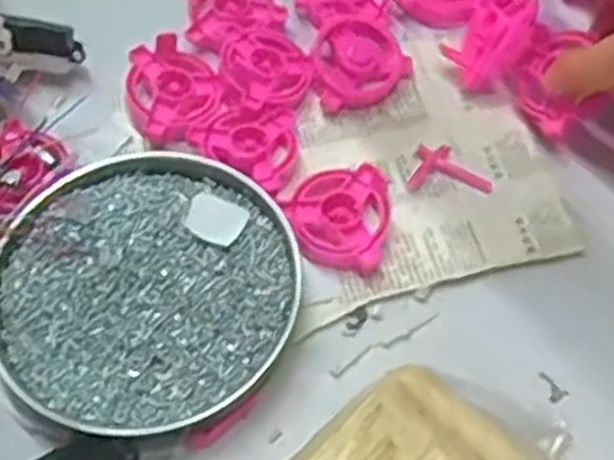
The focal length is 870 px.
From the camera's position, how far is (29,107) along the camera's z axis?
1.514 ft

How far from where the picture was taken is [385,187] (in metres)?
0.424

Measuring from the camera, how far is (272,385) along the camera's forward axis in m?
0.382

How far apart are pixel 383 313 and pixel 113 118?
0.178 m

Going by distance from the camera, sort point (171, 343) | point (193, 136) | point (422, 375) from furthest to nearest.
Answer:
point (193, 136) > point (171, 343) > point (422, 375)

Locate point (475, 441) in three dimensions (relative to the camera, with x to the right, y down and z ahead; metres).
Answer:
(0.065, 0.081, 0.335)

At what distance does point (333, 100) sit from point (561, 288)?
0.486 ft

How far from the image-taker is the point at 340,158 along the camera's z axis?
1.445 ft

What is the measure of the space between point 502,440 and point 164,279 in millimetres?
163

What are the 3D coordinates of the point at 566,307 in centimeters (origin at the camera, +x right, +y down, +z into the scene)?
(11.9, 3.6, 40.2)

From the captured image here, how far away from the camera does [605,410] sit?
38.1cm

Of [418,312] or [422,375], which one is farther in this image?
[418,312]

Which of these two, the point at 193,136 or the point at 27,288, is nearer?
the point at 27,288

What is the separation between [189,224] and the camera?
40.2 centimetres

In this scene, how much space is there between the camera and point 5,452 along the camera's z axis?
1.220 ft

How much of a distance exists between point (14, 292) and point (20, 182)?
58 millimetres

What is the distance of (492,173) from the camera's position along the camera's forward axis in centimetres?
43.4

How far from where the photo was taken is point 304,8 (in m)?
0.482

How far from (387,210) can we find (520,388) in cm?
10.3

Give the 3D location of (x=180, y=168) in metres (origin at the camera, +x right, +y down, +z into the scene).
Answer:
(-0.061, -0.030, 0.419)

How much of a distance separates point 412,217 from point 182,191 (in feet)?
0.366

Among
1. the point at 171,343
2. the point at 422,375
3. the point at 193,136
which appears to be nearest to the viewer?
the point at 422,375
